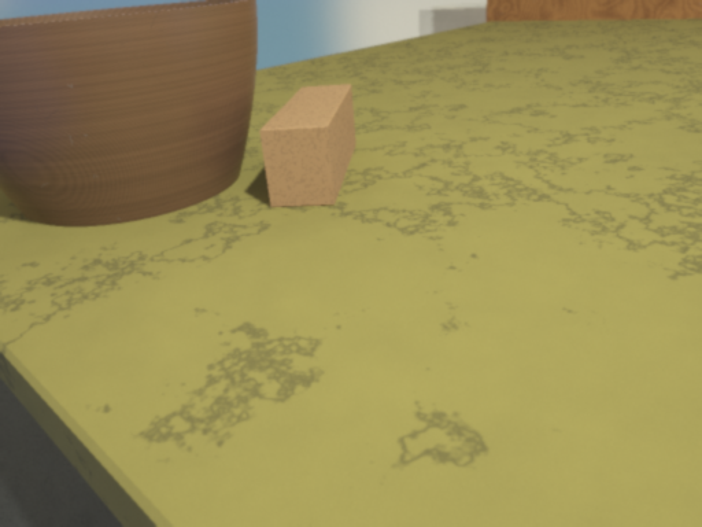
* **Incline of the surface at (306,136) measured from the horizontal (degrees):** 90
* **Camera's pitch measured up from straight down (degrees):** 63
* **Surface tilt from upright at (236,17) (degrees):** 5
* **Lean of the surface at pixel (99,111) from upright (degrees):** 13
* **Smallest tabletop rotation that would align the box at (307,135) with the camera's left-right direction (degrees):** 84
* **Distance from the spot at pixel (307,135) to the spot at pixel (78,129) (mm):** 106
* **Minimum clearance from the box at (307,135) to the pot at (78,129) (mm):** 18
